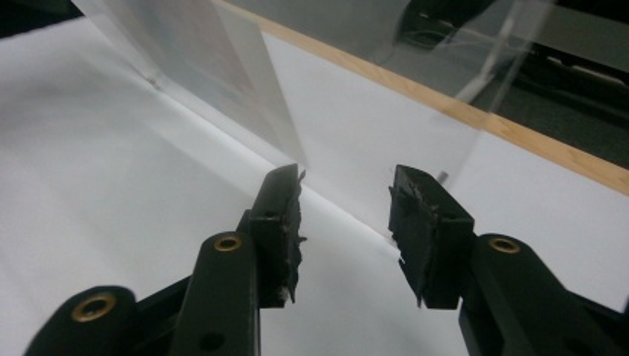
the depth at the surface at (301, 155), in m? Roughly 0.305 m from the viewpoint.
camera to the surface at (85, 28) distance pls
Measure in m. It's 0.449 m away.
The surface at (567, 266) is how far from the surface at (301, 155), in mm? About 231 mm apart.
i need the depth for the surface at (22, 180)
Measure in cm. Depth: 26.9 cm.
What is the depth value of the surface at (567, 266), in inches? It's roughly 9.6 in from the lens.
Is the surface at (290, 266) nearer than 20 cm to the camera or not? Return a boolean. true
